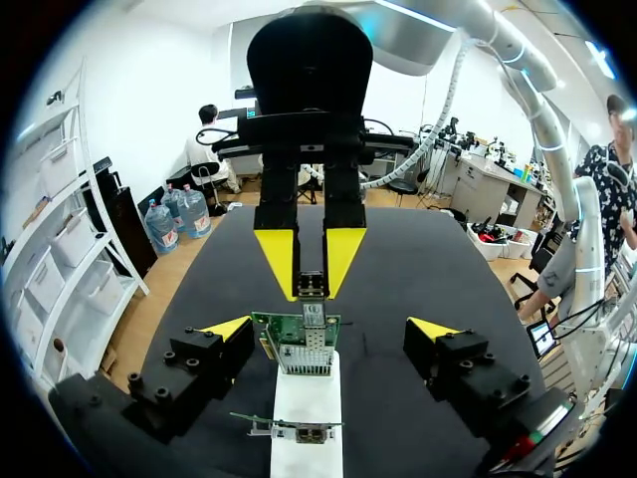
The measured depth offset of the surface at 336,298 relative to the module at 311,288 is 0.22 m.
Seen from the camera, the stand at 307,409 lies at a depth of 0.19 m.
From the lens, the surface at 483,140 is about 1.93 m away.
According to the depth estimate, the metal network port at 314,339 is 0.16 m from the camera.
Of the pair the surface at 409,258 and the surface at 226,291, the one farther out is the surface at 409,258.
